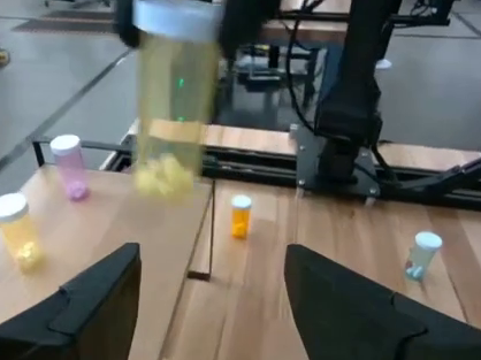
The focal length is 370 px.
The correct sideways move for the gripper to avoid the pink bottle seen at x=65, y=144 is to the right.
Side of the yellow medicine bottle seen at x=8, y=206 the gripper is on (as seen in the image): right
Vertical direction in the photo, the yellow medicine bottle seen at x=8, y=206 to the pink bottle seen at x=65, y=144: up.
